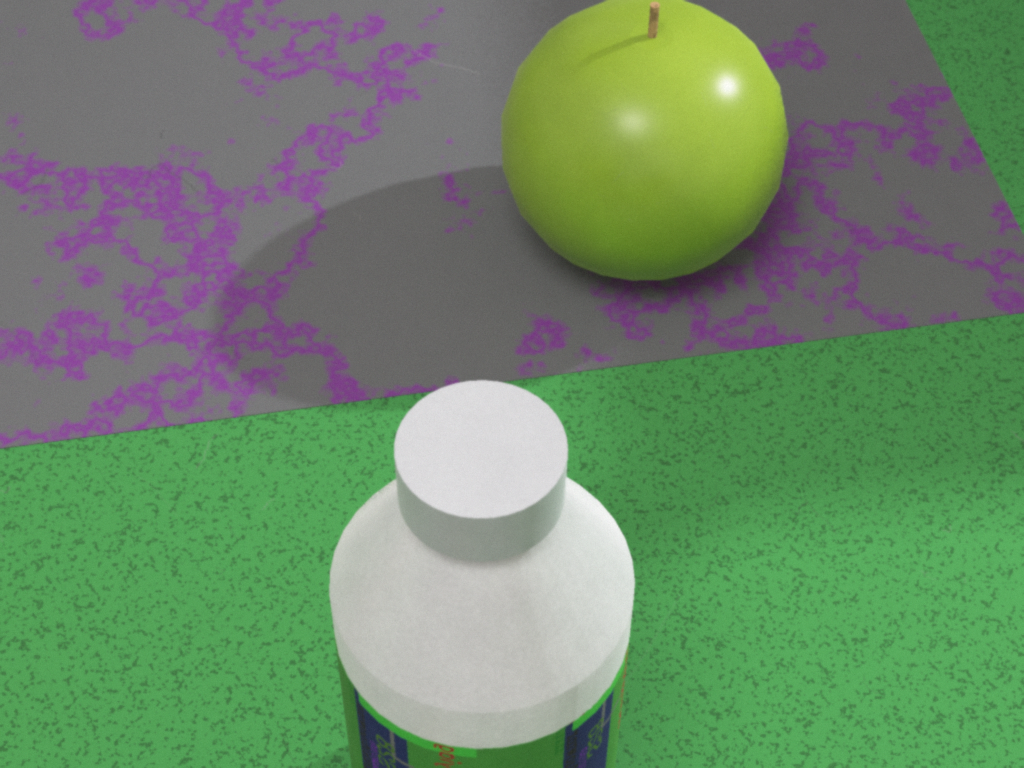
Question: how far is the point at (357, 664) from the bottle at (482, 596) in real life
Answer: 3.2 centimetres

Question: Measure the point at (584, 5) to the point at (353, 686), straight line.
Answer: roughly 31.9 centimetres

Question: Estimate depth: the bottle at (482, 596).
Answer: 31.3 centimetres from the camera.

Question: What is the depth value of the point at (353, 686)?
Answer: It's roughly 34.0 centimetres from the lens.

Question: The point at (444, 662) is how far from the camera?
Answer: That's 31.8 centimetres.

Question: What's the as-the-crow-flies distance from the point at (444, 662) to the point at (324, 687)?
Answer: ~11.8 centimetres

Question: Estimate depth: the point at (357, 664).
Answer: Around 32.9 centimetres.

